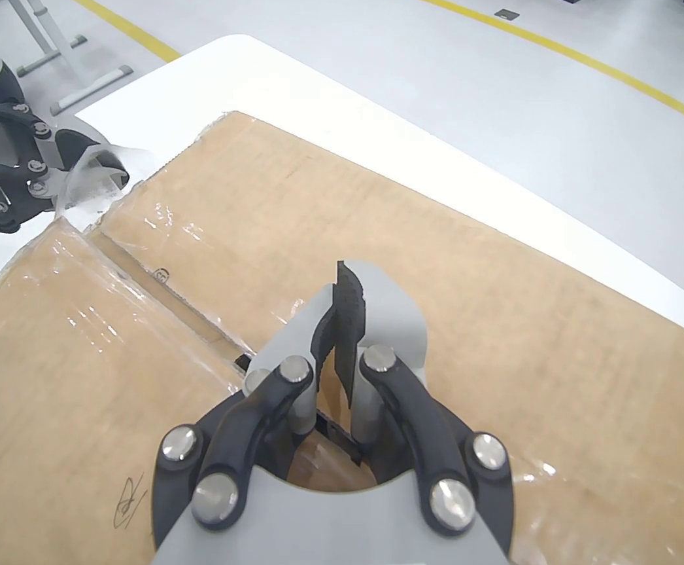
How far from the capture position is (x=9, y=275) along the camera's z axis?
15.0cm

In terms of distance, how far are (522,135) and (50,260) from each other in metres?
1.573

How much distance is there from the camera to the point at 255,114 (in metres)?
0.466

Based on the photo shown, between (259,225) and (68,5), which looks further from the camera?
(68,5)

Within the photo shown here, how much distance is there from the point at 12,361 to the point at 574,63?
2.249 m

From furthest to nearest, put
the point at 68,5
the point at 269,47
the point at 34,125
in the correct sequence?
the point at 68,5 > the point at 269,47 > the point at 34,125

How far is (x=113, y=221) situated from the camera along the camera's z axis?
0.172 m

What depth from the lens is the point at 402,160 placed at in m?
0.402

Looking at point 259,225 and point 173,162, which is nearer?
point 259,225

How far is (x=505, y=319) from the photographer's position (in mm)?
131

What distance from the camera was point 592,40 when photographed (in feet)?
5.283

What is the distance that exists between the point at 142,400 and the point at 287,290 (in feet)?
0.237

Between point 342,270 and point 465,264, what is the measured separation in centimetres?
6.3

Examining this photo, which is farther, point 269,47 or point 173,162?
point 269,47

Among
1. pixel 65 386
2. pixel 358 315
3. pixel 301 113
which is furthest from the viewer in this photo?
pixel 301 113

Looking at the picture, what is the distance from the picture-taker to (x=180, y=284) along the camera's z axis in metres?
0.150

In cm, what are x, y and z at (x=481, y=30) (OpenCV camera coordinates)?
(77.0, -139.9, 166.9)

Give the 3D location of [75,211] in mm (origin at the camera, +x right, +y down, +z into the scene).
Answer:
(-161, -42, 182)

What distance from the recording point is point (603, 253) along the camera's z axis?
319mm

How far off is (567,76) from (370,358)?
2.050m

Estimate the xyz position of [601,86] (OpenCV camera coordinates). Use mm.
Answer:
(1260, -957, 1429)

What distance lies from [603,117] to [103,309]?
6.244 feet

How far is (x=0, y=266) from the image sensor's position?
1.186 feet
